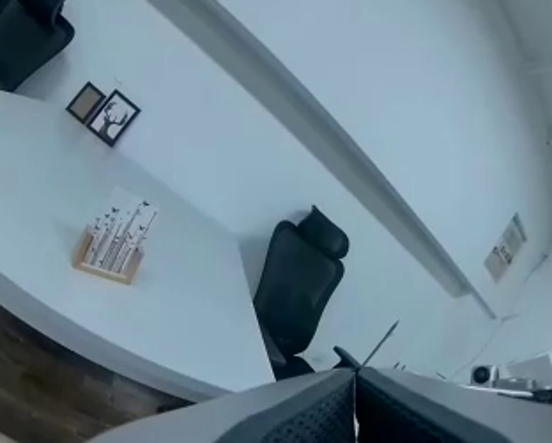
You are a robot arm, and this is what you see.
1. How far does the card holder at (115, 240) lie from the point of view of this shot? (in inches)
Roughly 16.2 in.
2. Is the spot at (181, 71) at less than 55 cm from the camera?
no
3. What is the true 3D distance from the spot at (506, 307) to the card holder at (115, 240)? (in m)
~2.715 m
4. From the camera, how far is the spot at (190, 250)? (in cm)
It's about 75.1 cm away.
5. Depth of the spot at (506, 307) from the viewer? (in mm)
Close to 1709 mm.
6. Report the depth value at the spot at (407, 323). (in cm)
It's roughly 162.9 cm from the lens.
